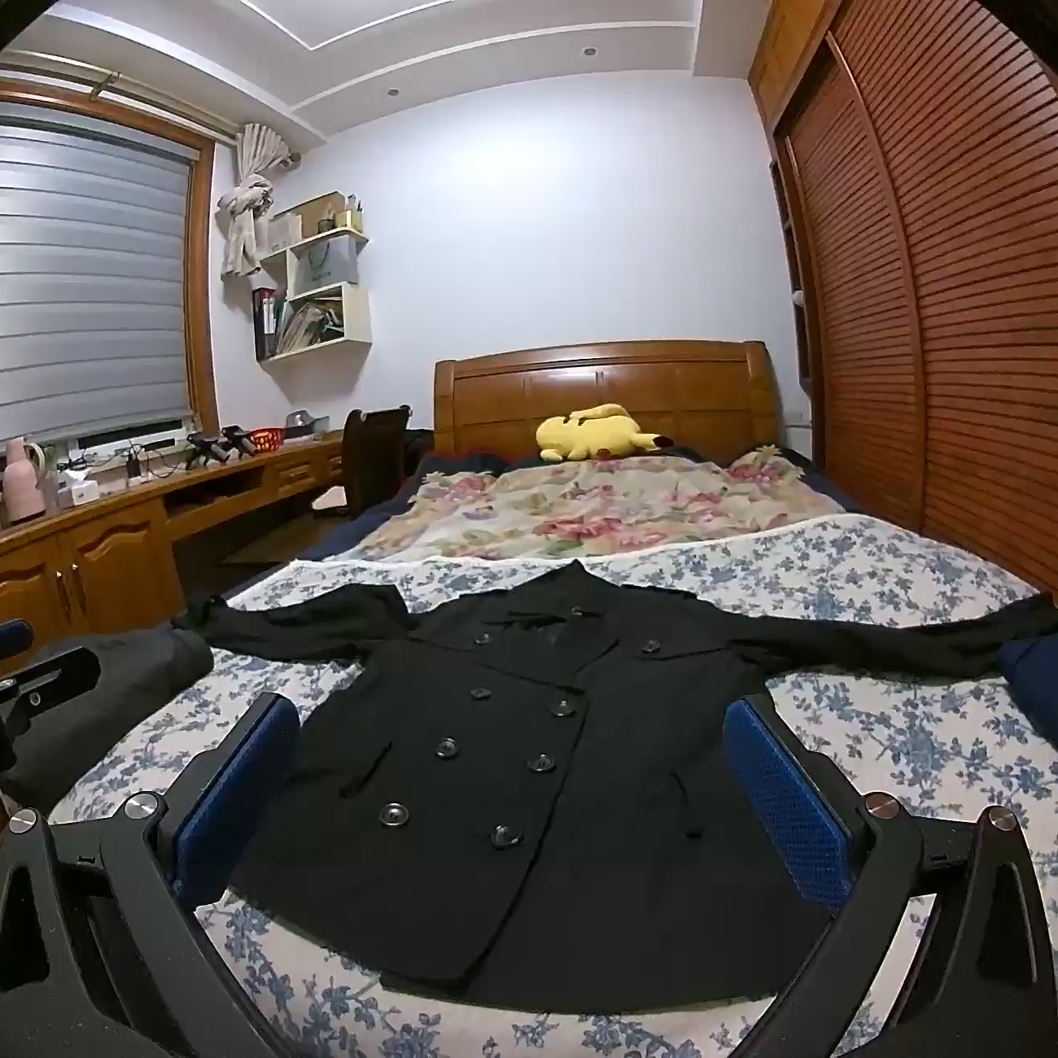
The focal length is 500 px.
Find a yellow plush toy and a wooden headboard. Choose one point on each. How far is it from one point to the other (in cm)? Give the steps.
Yellow plush toy: at (596, 431), depth ≈ 184.2 cm
Wooden headboard: at (709, 395), depth ≈ 188.1 cm
Difference in the image plane ≈ 53.3 cm
Depth difference = 188.1 - 184.2 = 3.9 cm
Distance = sqrt(difference in the image plane^2 + depth difference^2) = sqrt(53.3^2 + 3.9^2) = 53.4 cm
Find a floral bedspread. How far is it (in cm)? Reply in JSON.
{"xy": [659, 490], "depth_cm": 152.4}
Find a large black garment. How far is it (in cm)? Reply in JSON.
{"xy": [514, 817], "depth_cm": 33.9}
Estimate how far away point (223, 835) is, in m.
0.07
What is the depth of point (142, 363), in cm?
145.7
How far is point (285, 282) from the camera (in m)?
2.01
